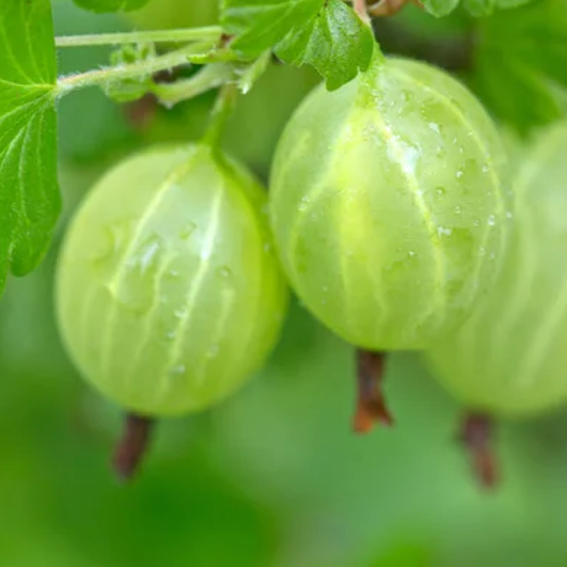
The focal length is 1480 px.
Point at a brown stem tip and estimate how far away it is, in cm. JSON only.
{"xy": [370, 392], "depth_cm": 10.8}
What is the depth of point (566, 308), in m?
0.12
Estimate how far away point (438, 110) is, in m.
0.10
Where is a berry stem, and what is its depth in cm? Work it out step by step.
Pixel: (142, 37)
Edge pixels: (54, 42), (222, 32)
Size in pixels = sqrt((222 - 54)**2 + (42 - 32)**2) = 168 px
Actual size ~ 1.1 cm
Distance = focal length * actual size / size in pixels = 1480 * 1.1 / 168 = 9.7 cm
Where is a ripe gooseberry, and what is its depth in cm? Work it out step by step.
Pixel: (389, 209)
Edge pixels: (381, 419), (398, 60)
Size in pixels = sqrt((398 - 381)**2 + (419 - 60)**2) = 359 px
Actual size ~ 2.4 cm
Distance = focal length * actual size / size in pixels = 1480 * 2.4 / 359 = 9.9 cm
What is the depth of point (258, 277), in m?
0.11
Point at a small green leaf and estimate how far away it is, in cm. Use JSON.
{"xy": [331, 44], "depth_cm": 9.6}
